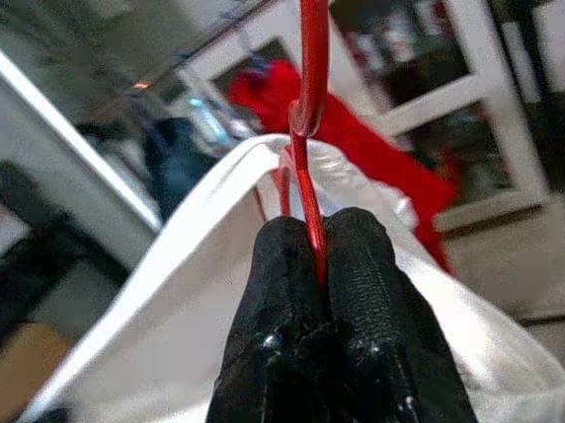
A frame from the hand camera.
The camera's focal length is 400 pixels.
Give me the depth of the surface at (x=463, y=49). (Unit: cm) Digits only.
86.9
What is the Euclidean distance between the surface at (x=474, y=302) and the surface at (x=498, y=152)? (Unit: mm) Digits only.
959
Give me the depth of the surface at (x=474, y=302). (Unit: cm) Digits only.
14.2
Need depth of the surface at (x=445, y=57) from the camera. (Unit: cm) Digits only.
89.2
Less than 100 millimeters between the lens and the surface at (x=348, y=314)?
Yes.
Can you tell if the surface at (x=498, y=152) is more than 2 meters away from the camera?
No.
